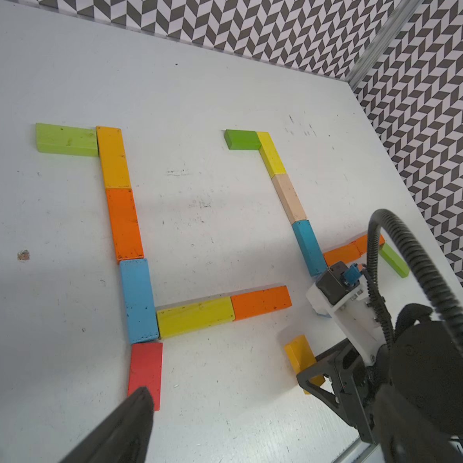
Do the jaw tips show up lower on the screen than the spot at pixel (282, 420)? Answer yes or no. no
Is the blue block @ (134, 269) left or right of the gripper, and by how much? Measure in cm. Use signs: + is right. -13.0
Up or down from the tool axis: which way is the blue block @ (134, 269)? down
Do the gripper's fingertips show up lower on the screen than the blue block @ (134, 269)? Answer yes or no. yes
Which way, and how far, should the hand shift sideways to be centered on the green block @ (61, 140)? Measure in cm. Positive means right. -22.7
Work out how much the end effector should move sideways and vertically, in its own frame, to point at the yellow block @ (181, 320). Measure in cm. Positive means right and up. (-7.8, -12.1)
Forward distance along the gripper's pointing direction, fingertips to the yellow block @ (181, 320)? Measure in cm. 16.7
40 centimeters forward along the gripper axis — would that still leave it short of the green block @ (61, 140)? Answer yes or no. no
